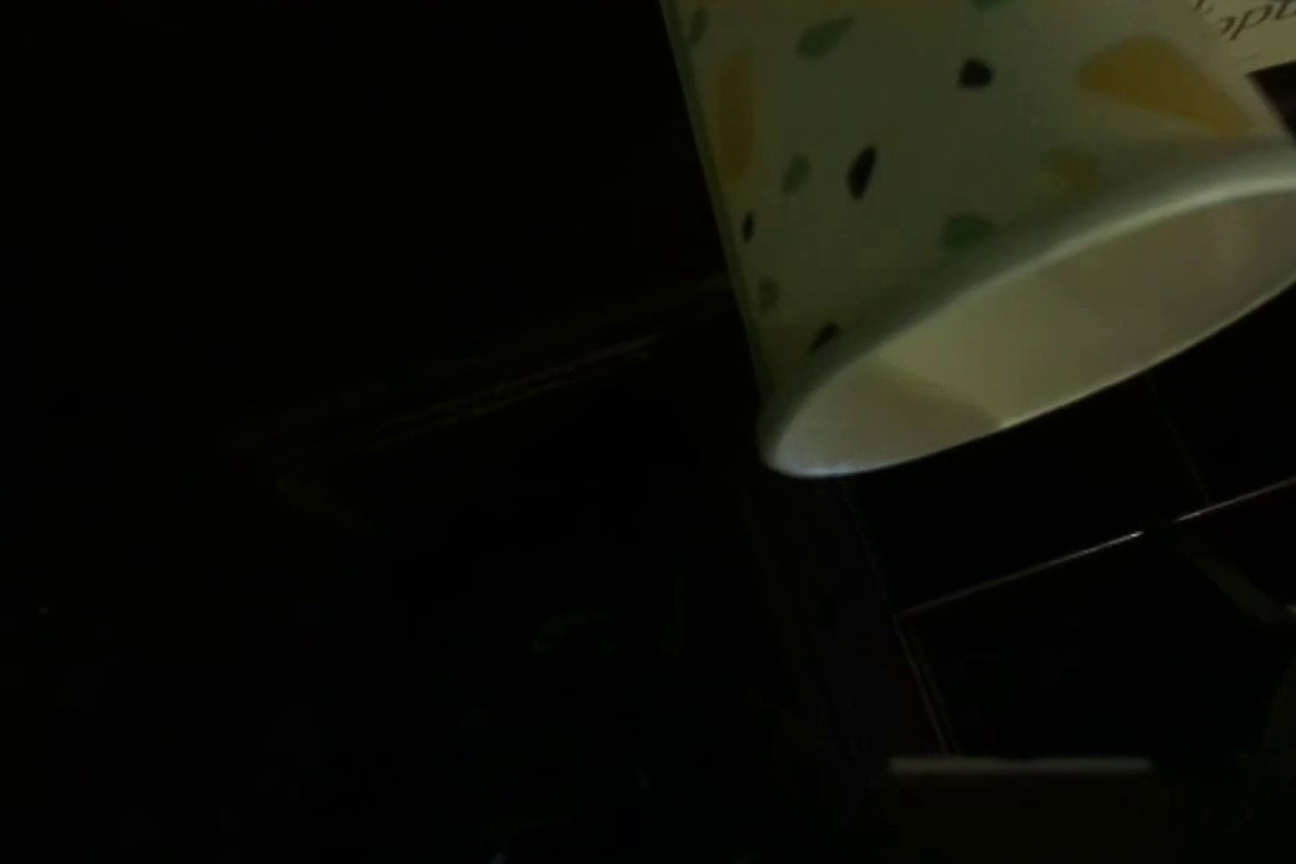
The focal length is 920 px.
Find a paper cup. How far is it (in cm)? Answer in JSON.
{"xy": [1020, 195], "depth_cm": 9.8}
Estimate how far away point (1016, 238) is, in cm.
9.6
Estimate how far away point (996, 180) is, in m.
0.099
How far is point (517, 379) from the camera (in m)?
0.349
